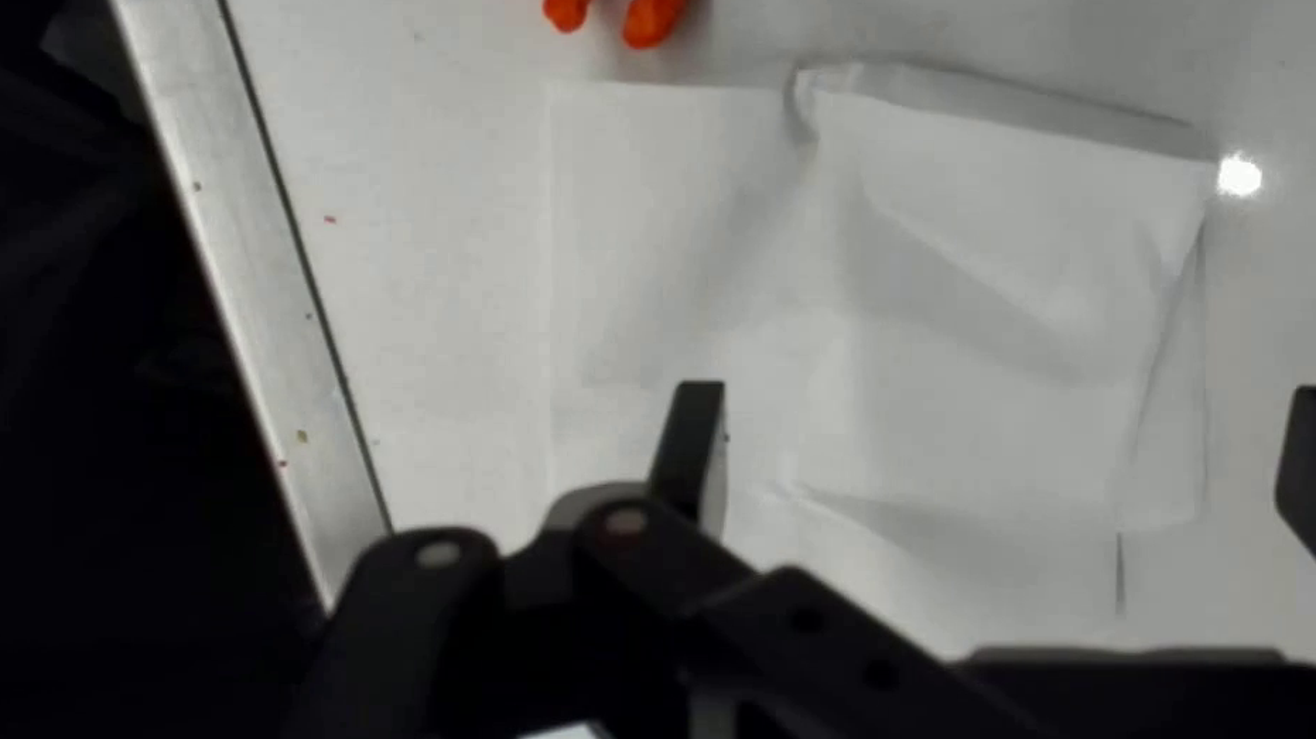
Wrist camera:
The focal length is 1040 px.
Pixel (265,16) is 0.0 centimetres above the tabletop.
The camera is 19.4 centimetres above the tabletop.
